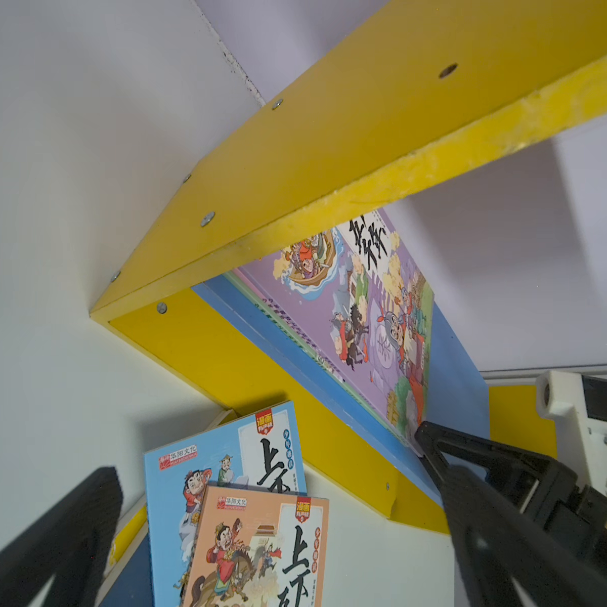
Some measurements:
1. What's the left-right separation from the fingertips to the purple book at <369, 314> in cm? No need to be exact.
7 cm right
2. What is the depth gap between the gripper fingertips and the purple book at <369, 314>, along the approach direction only in cm? No need to be exact.
17 cm
